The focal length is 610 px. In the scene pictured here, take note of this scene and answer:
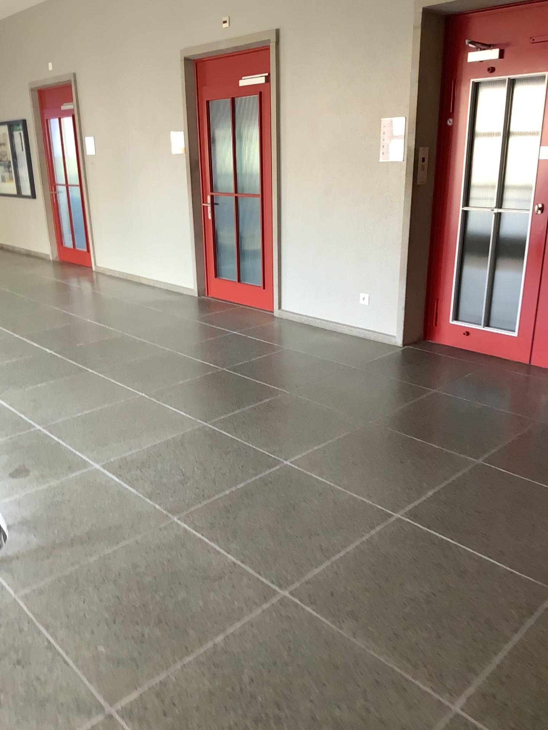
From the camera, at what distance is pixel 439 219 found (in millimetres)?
4598

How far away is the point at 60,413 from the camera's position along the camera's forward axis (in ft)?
12.2

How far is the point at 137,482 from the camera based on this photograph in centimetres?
292

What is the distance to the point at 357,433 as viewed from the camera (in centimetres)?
341

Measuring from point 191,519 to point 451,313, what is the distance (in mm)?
3019

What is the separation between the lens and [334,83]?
15.4 ft

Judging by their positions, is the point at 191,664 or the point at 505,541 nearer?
the point at 191,664

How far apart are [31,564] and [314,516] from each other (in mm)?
1146

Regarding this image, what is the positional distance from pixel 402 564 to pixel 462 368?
238 centimetres

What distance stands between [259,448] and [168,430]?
572 mm

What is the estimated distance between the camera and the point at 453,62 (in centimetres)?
427

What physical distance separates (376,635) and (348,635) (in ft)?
0.30

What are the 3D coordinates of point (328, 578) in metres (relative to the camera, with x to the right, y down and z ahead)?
(0.19, 0.79, 2.24)

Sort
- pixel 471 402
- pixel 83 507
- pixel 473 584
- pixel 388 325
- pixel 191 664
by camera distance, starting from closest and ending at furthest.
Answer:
pixel 191 664 → pixel 473 584 → pixel 83 507 → pixel 471 402 → pixel 388 325

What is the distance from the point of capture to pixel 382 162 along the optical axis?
464 cm

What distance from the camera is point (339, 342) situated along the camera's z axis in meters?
4.94

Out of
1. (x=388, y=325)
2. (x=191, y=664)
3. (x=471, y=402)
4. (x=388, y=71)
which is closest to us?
(x=191, y=664)

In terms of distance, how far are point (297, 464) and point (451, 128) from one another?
2.81 m

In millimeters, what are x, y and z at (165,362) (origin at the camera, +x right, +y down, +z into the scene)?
(-821, -5, 4570)

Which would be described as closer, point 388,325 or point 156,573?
point 156,573

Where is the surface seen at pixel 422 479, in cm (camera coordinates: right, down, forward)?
(70, 56, 292)

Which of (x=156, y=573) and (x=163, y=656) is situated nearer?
(x=163, y=656)

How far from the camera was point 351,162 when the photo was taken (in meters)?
4.78
